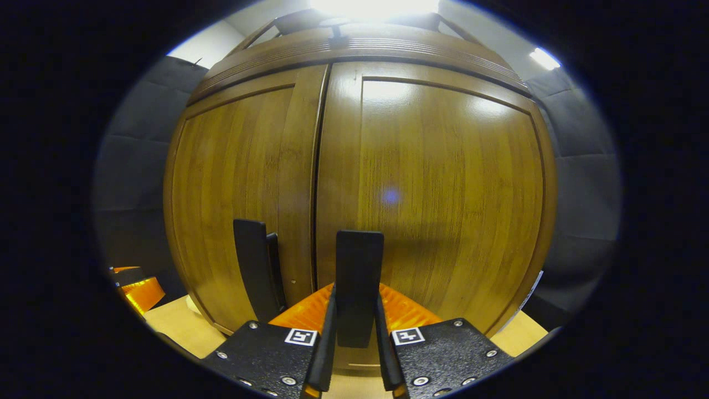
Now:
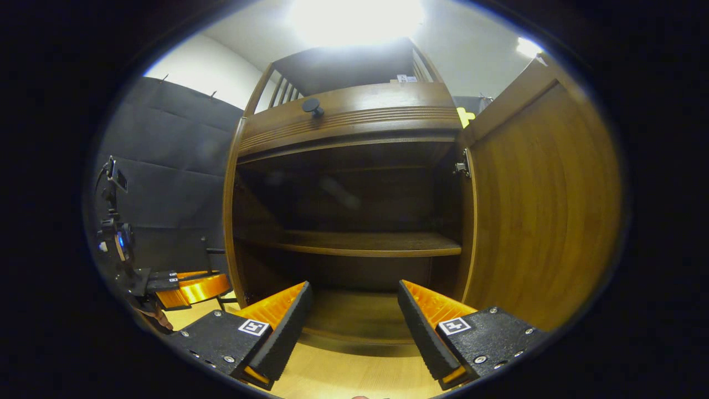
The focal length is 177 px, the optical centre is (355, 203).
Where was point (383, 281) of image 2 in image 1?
hidden
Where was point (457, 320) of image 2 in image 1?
on the gripper
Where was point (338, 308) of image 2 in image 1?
hidden
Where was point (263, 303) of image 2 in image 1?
on the gripper
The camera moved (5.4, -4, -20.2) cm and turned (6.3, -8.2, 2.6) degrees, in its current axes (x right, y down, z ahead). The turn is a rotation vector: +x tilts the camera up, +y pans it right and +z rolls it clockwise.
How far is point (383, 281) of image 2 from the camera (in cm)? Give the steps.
In image 1: hidden, so can't triangulate
Depth by eye ≈ 60.6 cm
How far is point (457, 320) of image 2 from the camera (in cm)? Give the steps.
In image 1: it moves with the camera, so can't triangulate
Depth by eye ≈ 6.3 cm
